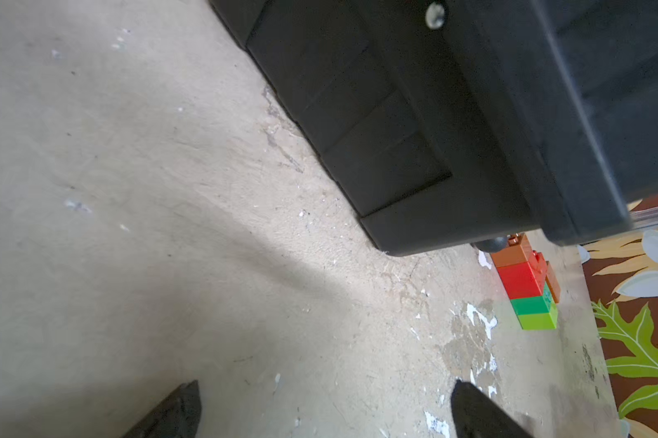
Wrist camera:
The square orange-brown lego brick @ 517,253 is how far from the camera? (Unit: mm) Format: JSON
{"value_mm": 292}
L/R offset to the square orange-brown lego brick @ 517,253 from the tips? (Unit: mm) Format: JSON Count right as positive.
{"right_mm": 199}
